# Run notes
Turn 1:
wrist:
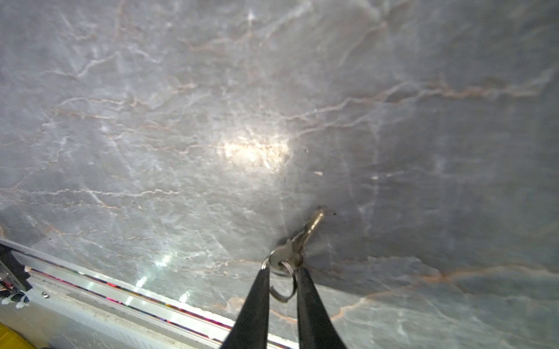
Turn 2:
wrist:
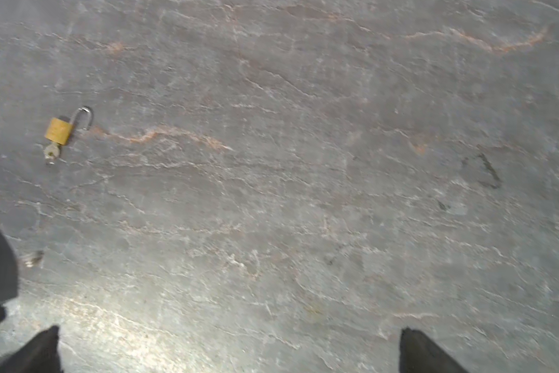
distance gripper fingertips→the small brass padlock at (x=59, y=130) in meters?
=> About 0.372 metres
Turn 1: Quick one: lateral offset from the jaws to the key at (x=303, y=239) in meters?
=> Right: 0.010 metres
